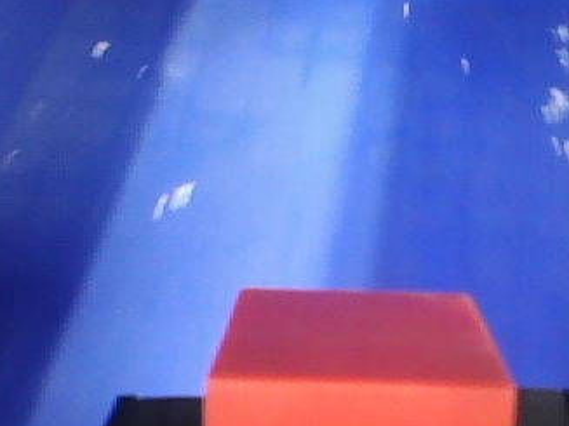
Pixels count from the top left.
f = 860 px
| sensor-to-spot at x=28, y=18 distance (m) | 0.484 |
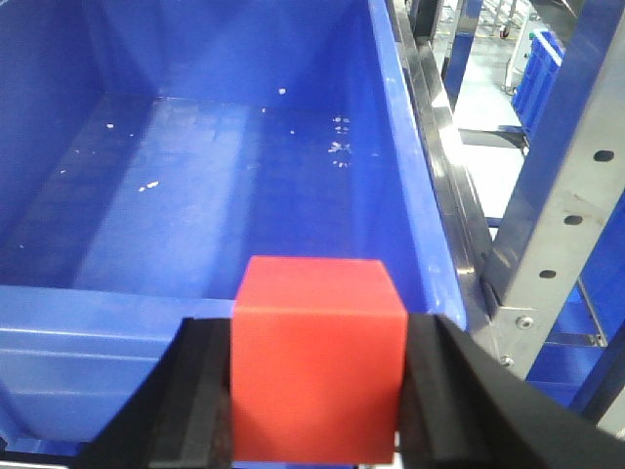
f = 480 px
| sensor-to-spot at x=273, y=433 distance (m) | 0.101 |
